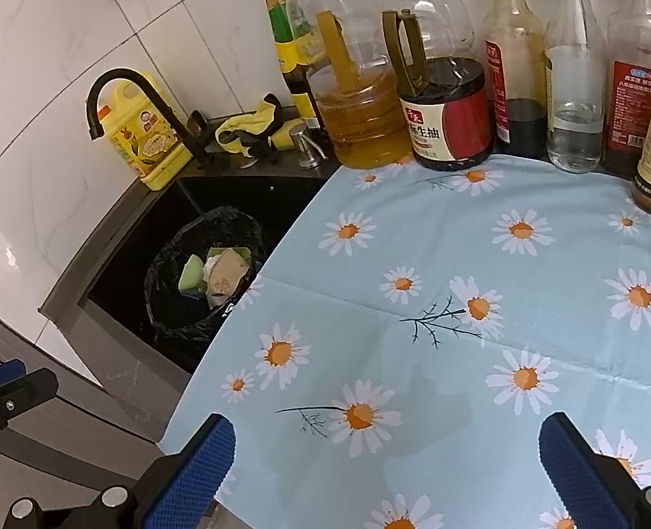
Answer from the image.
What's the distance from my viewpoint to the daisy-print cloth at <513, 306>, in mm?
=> Somewhere near 290 mm.
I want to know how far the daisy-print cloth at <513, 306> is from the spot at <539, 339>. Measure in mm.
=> roughly 39 mm
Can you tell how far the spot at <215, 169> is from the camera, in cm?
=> Looks like 68 cm.
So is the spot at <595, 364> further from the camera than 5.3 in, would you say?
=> yes
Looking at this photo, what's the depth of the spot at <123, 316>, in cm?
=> The spot at <123, 316> sits about 68 cm away.
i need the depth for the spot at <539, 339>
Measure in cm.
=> Depth: 26 cm.
